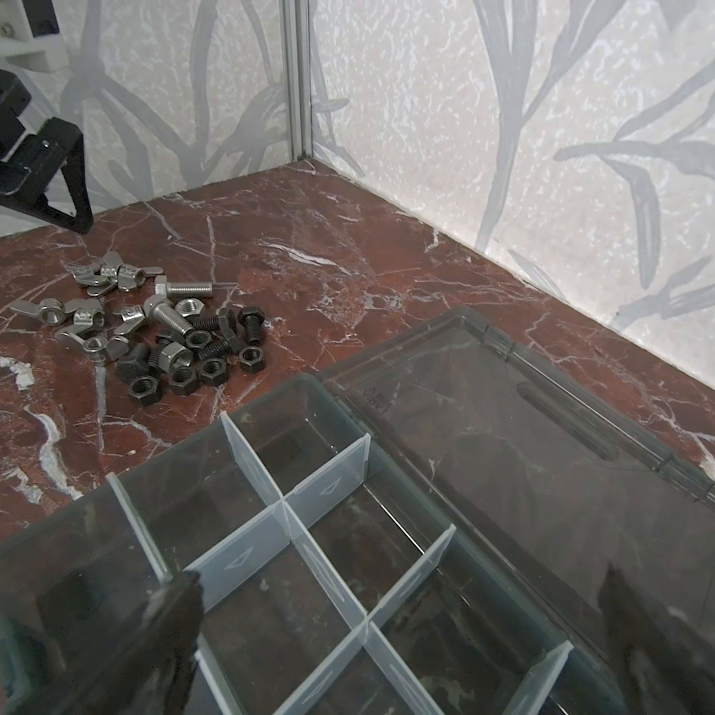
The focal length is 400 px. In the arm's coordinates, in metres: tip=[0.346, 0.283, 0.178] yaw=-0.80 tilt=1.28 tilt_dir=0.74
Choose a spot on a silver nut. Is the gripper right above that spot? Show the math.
Silver nut: pixel (187, 306)
Going straight down, the gripper lands at: (358, 714)
Gap right in the picture ≈ -0.183 m
Gap up in the picture ≈ 0.285 m
Picture right, in the arm's axes = (cos(yaw), sin(yaw)) = (cos(-0.80), sin(-0.80)) = (0.697, -0.717)
Picture up, in the arm's axes = (-sin(yaw), cos(yaw)) = (0.717, 0.697)
Move = gap right × picture right + gap up × picture up = -0.183 × (0.697, -0.717) + 0.285 × (0.717, 0.697) = (0.077, 0.330) m
New position = tip + move = (0.346, 0.283) + (0.077, 0.330) = (0.423, 0.613) m
Distance to move = √(0.077² + 0.330²) = 0.339 m
Lined up (within 0.02 m)? 0.339 ≥ 0.02, so no
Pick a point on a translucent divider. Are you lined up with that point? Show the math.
Translucent divider: pixel (533, 691)
Going straight down, the gripper lands at: (358, 714)
Gap right in the picture ≈ 0.082 m
Gap up in the picture ≈ 0.004 m
Picture right, in the arm's axes = (cos(yaw), sin(yaw)) = (cos(-0.80), sin(-0.80)) = (0.697, -0.717)
Picture up, in the arm's axes = (-sin(yaw), cos(yaw)) = (0.717, 0.697)
Move = gap right × picture right + gap up × picture up = 0.082 × (0.697, -0.717) + 0.004 × (0.717, 0.697) = (0.060, -0.056) m
New position = tip + move = (0.346, 0.283) + (0.060, -0.056) = (0.406, 0.227) m
Distance to move = √(0.060² + (-0.056)²) = 0.082 m
Lined up (within 0.02 m)? 0.082 ≥ 0.02, so no
